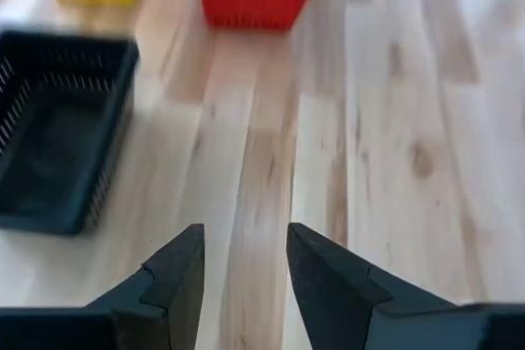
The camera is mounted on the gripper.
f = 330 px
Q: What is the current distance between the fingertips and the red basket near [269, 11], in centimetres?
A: 28.8 cm
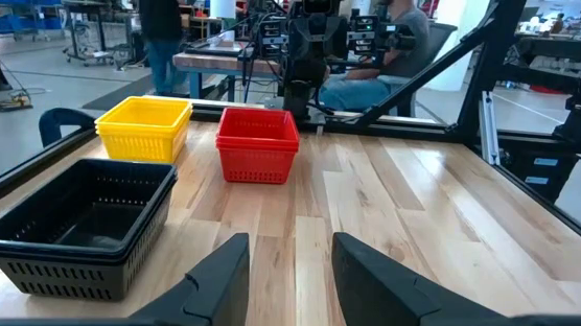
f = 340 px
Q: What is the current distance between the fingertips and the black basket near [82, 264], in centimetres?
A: 20.0 cm
